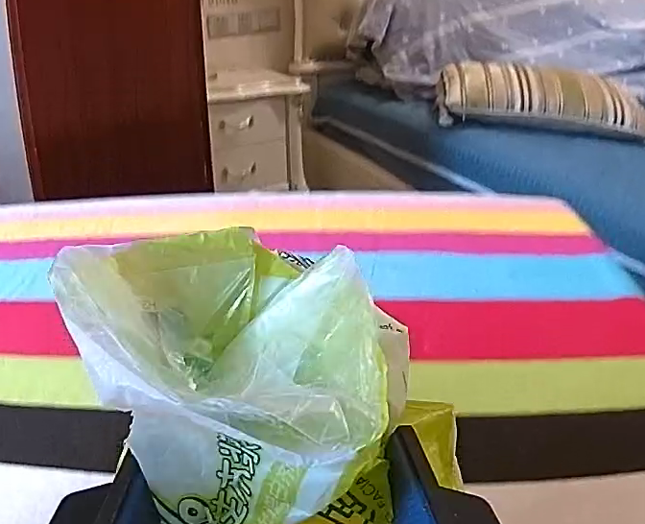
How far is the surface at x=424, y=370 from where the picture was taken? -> roughly 30.9cm
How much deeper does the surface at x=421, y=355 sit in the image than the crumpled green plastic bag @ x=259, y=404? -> roughly 22.7cm
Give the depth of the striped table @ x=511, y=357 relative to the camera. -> roughly 31.9cm
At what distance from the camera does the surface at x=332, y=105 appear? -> roughly 191.1cm
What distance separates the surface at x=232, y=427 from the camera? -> roughly 9.2cm
